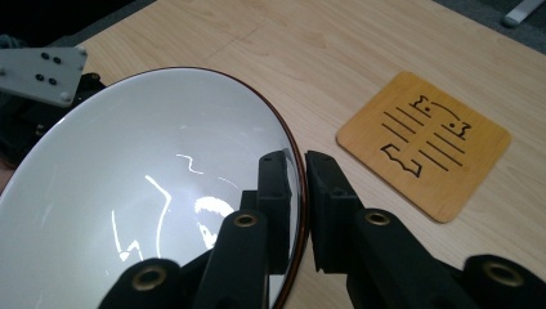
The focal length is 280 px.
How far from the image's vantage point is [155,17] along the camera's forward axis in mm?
405

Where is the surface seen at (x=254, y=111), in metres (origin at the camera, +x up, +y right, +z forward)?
(0.022, -0.009, 0.144)

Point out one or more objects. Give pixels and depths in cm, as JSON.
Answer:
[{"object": "bowl", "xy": [148, 193], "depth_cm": 18.2}]

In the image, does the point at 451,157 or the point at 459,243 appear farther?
the point at 451,157

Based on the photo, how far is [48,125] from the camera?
227 mm

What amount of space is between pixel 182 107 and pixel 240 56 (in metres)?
0.23

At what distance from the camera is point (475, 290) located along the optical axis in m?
0.06

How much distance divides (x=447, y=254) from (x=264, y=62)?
0.29m

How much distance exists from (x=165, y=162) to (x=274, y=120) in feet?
0.31

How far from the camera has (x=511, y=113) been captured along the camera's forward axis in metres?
0.32

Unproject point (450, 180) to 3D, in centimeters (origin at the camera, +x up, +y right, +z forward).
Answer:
(-2.7, 17.9, 28.1)

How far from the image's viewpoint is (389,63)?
356mm

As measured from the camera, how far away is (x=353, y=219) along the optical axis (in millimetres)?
72

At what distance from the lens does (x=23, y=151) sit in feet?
0.71

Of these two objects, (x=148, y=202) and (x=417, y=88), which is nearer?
(x=148, y=202)

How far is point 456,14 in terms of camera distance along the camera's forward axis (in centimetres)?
39.5

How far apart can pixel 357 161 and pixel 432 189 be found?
7.7cm

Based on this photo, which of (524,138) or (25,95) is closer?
(25,95)
